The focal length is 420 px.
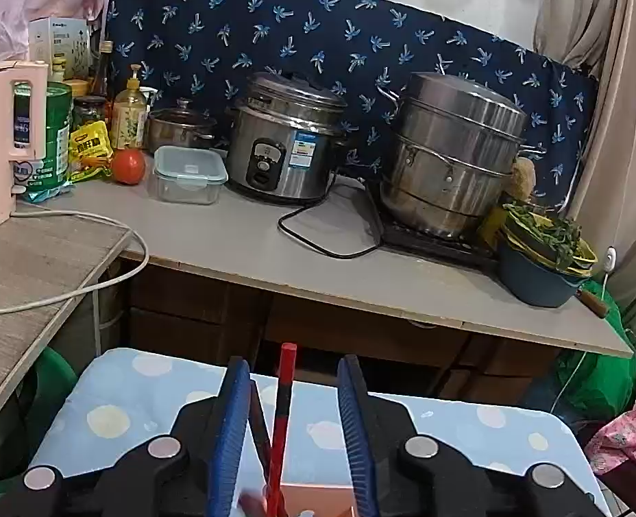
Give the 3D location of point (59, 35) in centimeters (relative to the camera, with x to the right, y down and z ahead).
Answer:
(-62.3, -54.8, 78.0)

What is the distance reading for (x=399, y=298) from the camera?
27.45 inches

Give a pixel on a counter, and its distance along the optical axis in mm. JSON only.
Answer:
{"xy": [292, 251], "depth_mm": 741}

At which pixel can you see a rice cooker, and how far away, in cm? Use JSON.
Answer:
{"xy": [285, 149], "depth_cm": 84.4}

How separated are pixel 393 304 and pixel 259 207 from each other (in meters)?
0.366

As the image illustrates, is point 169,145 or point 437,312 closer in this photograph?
point 437,312

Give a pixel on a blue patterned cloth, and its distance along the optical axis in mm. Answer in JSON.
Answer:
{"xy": [127, 416], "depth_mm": 392}

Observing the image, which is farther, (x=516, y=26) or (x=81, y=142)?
(x=516, y=26)

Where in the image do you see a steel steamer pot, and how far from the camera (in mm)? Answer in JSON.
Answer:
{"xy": [456, 155], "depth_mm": 778}

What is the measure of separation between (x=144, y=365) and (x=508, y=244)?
0.724 meters

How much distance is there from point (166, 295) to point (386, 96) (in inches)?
29.93

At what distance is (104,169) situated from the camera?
0.788 meters

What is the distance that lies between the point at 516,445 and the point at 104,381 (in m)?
0.524

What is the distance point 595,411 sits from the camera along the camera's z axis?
2.947ft

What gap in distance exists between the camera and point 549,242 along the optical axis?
0.737 m

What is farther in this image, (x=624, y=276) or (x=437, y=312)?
(x=624, y=276)

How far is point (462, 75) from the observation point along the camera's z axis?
1.035 meters

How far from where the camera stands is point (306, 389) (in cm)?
50.2

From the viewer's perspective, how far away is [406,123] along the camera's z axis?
2.706 ft

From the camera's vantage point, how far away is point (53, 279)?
447mm

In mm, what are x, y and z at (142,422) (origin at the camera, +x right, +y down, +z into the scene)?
(-182, 173, 392)
